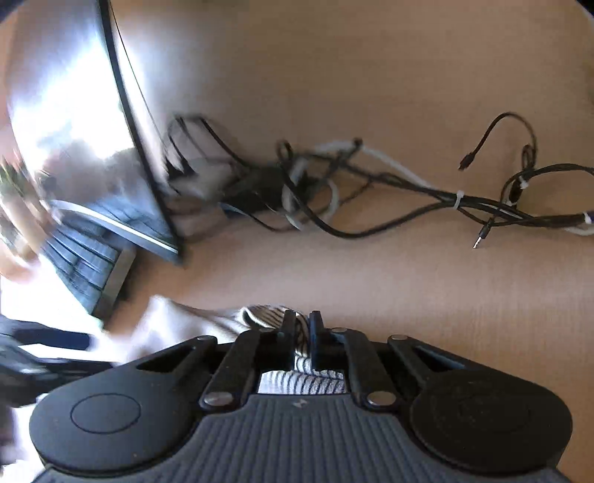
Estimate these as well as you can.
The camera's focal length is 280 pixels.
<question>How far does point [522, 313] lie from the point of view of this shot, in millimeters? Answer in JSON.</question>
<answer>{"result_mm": 155}</answer>
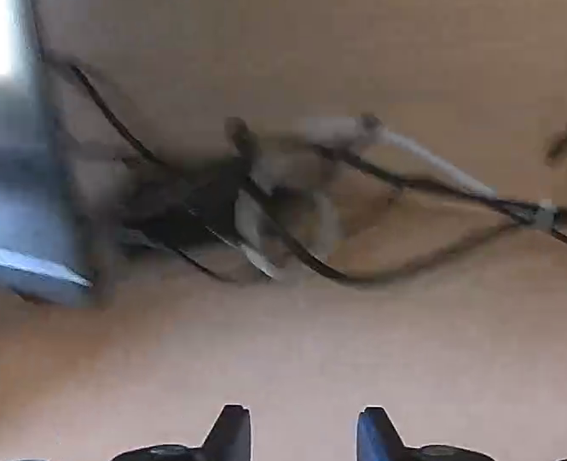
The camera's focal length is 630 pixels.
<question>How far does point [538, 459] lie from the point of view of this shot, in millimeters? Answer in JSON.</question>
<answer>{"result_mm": 255}</answer>
